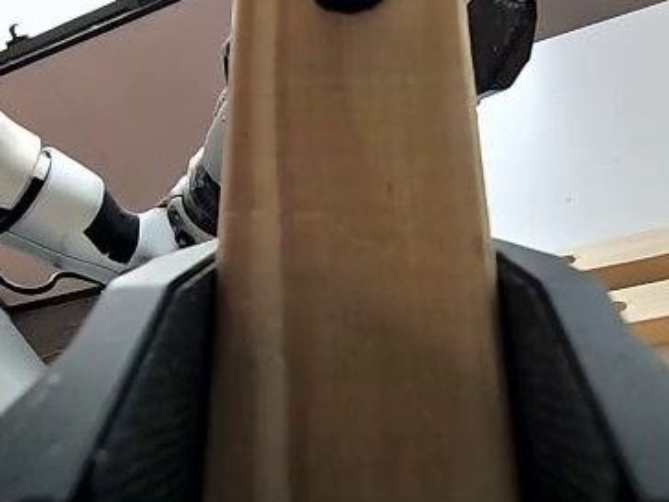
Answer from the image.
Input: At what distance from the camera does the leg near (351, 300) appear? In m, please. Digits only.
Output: 0.081
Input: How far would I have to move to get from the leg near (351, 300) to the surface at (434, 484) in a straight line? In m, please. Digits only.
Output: 0.027
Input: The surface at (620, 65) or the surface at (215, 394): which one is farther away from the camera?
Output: surface at (620, 65)
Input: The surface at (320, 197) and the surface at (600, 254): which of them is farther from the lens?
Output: surface at (600, 254)
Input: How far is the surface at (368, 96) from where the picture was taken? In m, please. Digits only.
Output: 0.087
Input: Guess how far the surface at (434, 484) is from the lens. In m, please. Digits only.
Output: 0.074
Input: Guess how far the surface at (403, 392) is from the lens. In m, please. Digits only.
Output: 0.077
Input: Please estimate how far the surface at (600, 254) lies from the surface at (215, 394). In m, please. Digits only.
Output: 0.354
